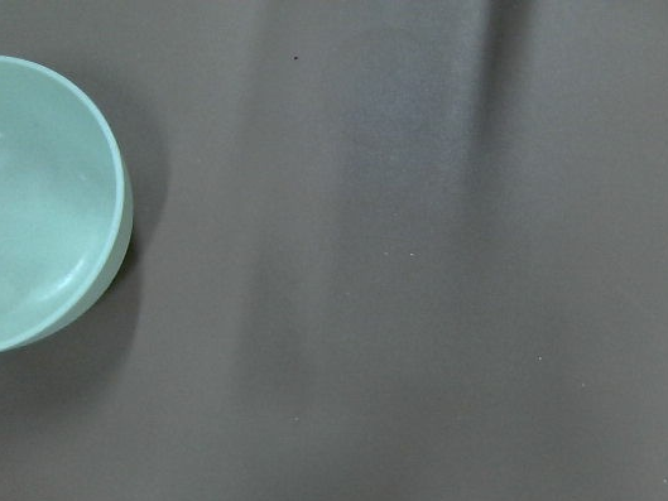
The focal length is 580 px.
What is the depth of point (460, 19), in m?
0.319
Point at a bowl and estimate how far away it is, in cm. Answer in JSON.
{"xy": [44, 198], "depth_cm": 30.2}
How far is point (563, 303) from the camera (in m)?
0.295
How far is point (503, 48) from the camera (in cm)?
31.6
